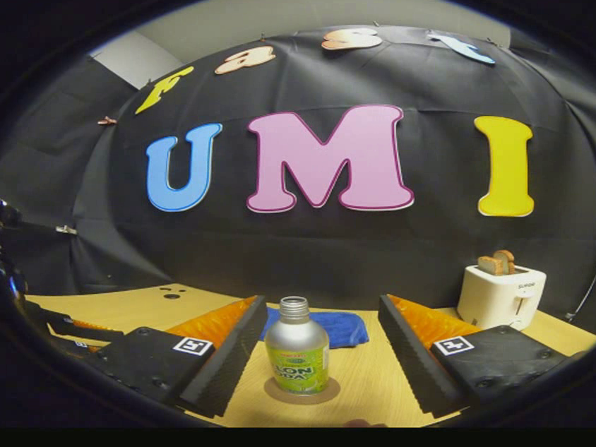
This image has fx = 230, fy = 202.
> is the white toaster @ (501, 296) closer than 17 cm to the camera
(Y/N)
N.
